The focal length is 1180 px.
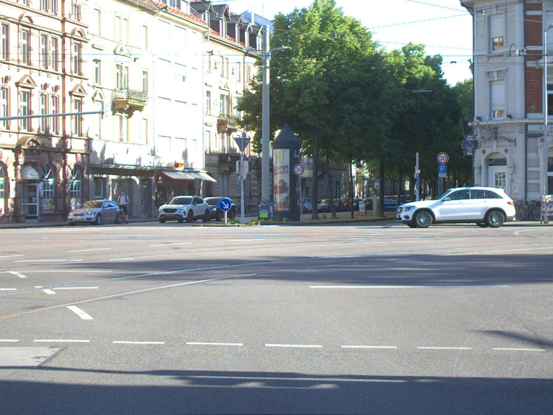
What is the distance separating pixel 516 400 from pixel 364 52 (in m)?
62.6

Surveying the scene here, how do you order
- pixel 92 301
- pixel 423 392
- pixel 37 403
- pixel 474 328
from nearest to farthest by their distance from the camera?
pixel 37 403, pixel 423 392, pixel 474 328, pixel 92 301

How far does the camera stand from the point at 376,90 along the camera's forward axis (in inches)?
2760

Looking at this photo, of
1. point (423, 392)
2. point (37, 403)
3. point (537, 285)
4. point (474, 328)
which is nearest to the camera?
point (37, 403)

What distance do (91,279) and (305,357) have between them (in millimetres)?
8244

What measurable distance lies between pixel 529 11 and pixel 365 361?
49.9 meters

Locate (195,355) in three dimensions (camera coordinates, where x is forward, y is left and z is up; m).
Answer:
(10.19, 0.69, -1.26)

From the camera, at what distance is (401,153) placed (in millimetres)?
79437

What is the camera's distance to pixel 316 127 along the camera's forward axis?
70.8 metres

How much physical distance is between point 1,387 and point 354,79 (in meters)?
60.4

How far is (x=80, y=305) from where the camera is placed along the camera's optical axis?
46.6 ft

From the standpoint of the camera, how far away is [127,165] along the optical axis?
78.6 metres

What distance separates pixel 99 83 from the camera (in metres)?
76.4

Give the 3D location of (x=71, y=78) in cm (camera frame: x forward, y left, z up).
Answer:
(7294, 1266, 792)

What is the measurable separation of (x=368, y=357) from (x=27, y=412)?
3590mm

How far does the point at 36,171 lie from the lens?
68.2 m

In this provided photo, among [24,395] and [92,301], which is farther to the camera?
[92,301]

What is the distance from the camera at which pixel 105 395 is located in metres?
8.32

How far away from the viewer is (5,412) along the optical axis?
25.1 feet

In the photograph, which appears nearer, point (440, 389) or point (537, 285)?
point (440, 389)

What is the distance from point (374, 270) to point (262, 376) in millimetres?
11044

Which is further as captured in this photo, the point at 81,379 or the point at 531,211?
the point at 531,211

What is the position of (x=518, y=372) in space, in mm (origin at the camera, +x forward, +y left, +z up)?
(9668, -1969, -1333)
